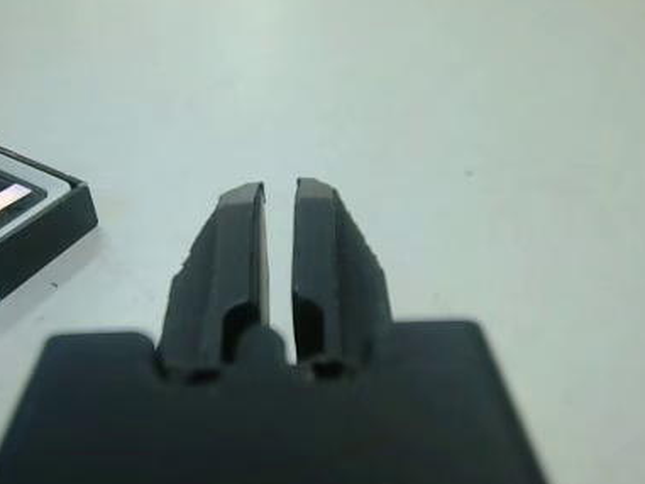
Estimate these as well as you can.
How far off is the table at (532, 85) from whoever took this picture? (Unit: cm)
approximately 36.2 centimeters
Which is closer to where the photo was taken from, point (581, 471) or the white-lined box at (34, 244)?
point (581, 471)
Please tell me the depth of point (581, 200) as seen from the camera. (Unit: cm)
approximately 25.6 centimeters
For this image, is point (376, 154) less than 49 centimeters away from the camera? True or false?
true
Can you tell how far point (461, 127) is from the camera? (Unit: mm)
approximately 303 millimeters
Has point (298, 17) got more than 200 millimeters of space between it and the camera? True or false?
true
